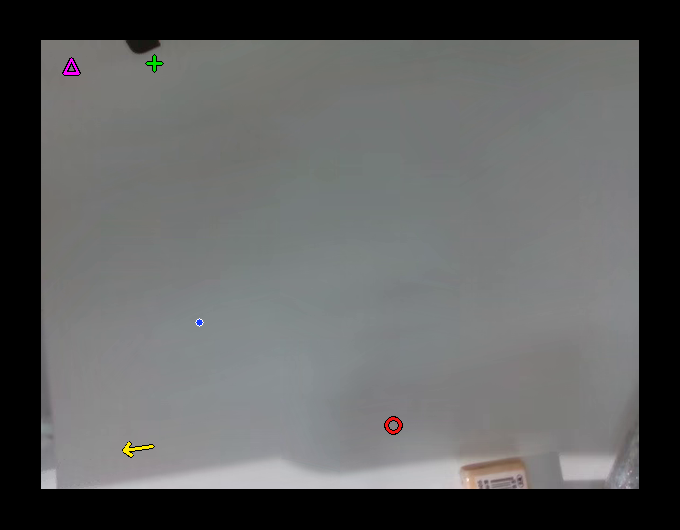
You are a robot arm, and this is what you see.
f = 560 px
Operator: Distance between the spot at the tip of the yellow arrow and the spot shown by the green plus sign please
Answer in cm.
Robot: 16.0
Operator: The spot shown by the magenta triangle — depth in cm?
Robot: 24.9
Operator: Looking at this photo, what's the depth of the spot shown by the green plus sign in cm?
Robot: 24.6
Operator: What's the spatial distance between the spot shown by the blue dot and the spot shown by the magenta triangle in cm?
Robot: 12.8
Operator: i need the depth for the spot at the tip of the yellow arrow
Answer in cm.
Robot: 21.9
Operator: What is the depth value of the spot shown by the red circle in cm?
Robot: 21.6
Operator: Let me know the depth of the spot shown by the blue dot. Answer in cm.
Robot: 22.4
